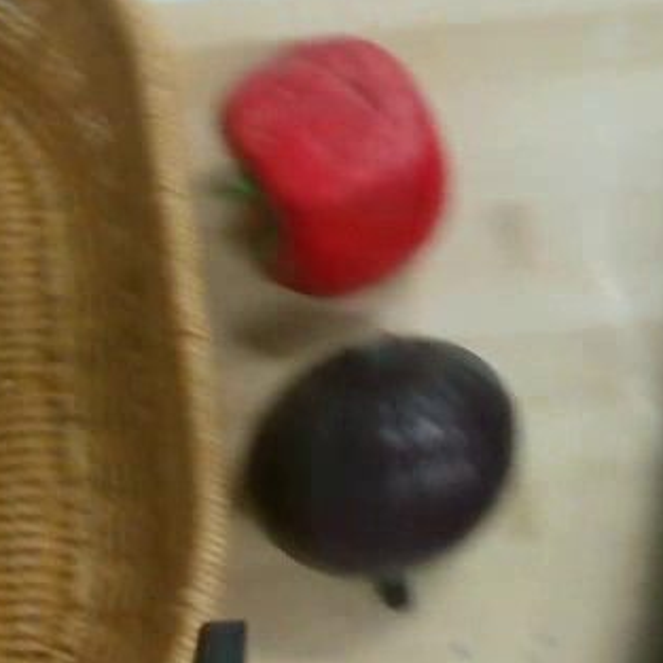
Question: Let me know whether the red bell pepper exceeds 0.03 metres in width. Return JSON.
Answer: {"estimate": true}

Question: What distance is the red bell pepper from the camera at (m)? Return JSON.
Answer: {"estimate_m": 0.383}

